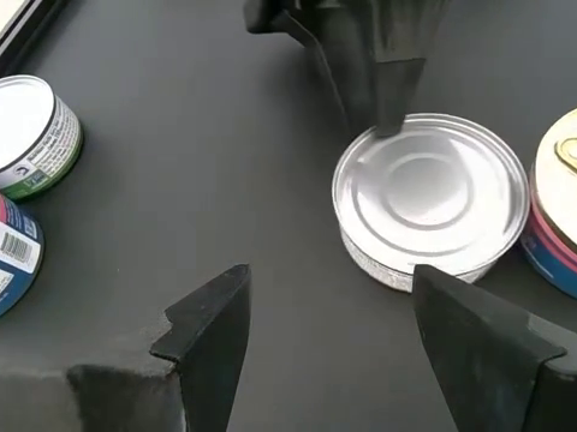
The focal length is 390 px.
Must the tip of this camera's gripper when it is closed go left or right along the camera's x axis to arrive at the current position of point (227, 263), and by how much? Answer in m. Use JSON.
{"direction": "left", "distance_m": 0.046}

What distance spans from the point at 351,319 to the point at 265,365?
47 millimetres

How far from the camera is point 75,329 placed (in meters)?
0.22

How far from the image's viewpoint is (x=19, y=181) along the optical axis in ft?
0.82

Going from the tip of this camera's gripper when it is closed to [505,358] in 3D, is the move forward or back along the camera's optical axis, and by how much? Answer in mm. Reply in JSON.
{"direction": "back", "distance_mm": 44}

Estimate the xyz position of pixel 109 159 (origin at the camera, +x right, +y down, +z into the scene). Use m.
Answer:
(-0.123, -0.039, 0.270)

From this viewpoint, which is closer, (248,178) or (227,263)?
(227,263)

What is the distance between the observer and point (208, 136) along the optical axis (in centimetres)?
26.3

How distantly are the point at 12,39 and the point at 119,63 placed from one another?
9.9 cm

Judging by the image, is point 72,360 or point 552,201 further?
point 72,360

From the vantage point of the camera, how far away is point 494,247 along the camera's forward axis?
0.15 meters

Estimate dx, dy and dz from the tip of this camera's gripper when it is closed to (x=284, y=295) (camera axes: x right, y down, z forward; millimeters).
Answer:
(-14, 21, 93)

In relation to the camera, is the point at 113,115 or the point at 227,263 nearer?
the point at 227,263

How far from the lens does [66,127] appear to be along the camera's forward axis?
26.6 cm

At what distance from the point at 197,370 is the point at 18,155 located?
240 millimetres

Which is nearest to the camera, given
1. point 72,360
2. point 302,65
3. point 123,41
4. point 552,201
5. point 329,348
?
point 552,201

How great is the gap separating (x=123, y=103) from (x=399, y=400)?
26.9 cm

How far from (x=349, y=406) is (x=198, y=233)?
4.85 inches

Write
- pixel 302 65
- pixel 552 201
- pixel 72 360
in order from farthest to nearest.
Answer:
pixel 302 65
pixel 72 360
pixel 552 201

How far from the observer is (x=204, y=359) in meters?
0.07

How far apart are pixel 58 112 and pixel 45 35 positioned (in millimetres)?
152

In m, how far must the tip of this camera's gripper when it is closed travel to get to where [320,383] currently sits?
0.09

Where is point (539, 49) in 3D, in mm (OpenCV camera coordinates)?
(160, -106, 244)

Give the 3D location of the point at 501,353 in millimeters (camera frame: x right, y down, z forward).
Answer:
(37, 24, 66)

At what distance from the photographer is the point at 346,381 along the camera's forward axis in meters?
0.18

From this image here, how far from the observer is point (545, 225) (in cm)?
15.7

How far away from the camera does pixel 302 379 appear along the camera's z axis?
18.2cm
